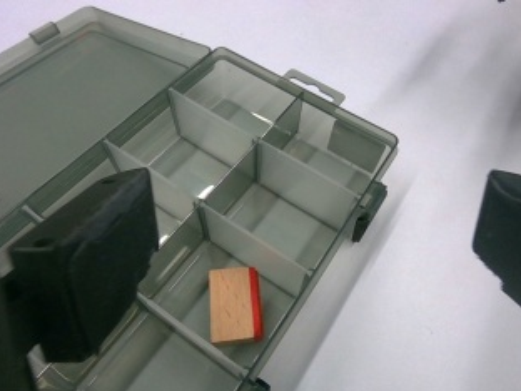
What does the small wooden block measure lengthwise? 1.4 in
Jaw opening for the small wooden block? 0.9 in
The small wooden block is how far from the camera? 7.0 in
